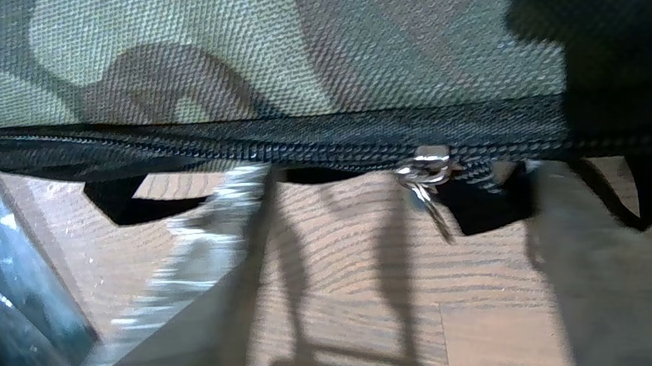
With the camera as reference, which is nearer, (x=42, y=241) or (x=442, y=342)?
(x=442, y=342)

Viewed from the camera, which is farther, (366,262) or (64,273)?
(64,273)

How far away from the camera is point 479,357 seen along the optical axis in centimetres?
27.8

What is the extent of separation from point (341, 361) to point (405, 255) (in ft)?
0.40

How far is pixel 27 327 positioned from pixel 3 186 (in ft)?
0.52

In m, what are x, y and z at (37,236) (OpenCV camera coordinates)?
(-0.313, 0.059, 0.502)

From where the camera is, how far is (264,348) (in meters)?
0.38

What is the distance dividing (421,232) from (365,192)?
0.140ft

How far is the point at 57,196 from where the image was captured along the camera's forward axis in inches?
17.60

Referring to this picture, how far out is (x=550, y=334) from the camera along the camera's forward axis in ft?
0.81

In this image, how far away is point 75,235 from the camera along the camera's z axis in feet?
1.51

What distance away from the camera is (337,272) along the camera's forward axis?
30.9cm

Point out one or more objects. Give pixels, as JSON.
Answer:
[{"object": "zipper", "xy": [202, 142]}]

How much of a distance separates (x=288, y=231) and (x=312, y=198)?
0.04m

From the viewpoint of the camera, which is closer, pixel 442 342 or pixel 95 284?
pixel 442 342

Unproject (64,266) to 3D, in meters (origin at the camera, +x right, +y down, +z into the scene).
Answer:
(-0.284, 0.092, 0.499)

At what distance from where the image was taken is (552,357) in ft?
0.83

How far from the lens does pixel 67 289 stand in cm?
52.0
